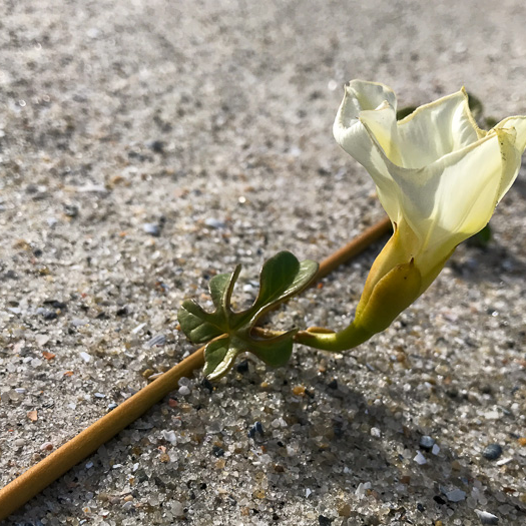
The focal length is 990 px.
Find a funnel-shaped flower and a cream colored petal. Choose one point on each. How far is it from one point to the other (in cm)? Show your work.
Funnel-shaped flower: at (421, 190), depth: about 15.3 cm
Cream colored petal: at (455, 194), depth: about 15.4 cm
Offset across the image: about 0.5 cm
Depth offset = 15.4 - 15.3 = 0.1 cm
Total distance = sqrt(offset across the image^2 + depth offset^2) = sqrt(0.5^2 + 0.1^2) = 0.5 cm
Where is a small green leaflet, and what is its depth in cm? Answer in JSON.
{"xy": [242, 323], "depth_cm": 18.2}
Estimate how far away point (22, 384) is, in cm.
18.0
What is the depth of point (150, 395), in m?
0.181
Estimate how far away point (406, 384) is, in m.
0.198
